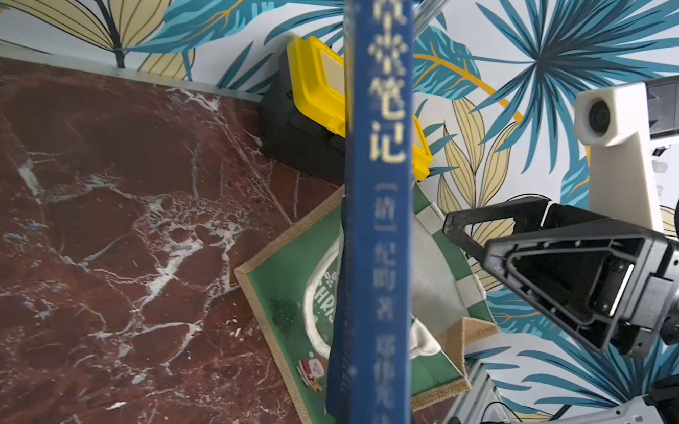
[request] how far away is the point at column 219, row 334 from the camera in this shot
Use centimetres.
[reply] Roughly 45 centimetres.
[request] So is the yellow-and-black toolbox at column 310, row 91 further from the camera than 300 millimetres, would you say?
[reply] Yes.
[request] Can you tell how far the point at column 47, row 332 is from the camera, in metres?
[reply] Roughly 0.35 metres.
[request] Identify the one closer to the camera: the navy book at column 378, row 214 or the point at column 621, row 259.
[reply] The navy book at column 378, row 214.
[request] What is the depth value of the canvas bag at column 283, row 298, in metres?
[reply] Roughly 0.48 metres.
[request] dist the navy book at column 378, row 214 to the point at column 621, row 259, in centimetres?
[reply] Roughly 18 centimetres.
